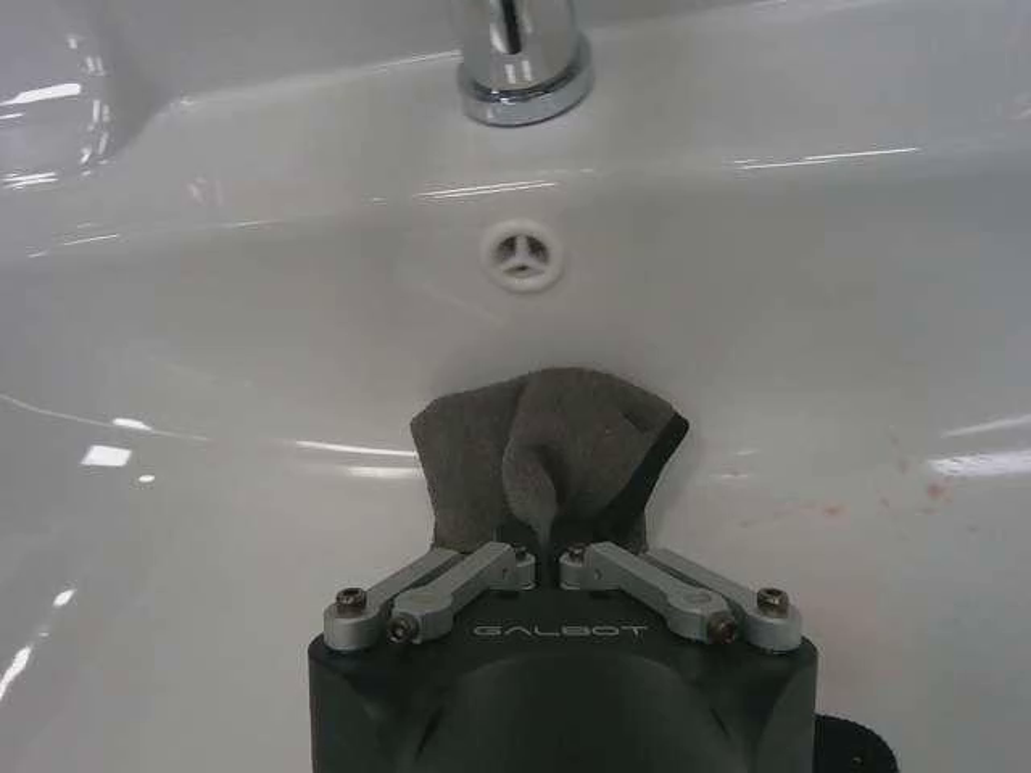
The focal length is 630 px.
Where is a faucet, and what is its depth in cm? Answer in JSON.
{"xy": [519, 74], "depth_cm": 21.5}
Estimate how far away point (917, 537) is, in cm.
21.7
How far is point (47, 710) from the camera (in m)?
0.264
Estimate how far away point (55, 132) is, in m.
0.276
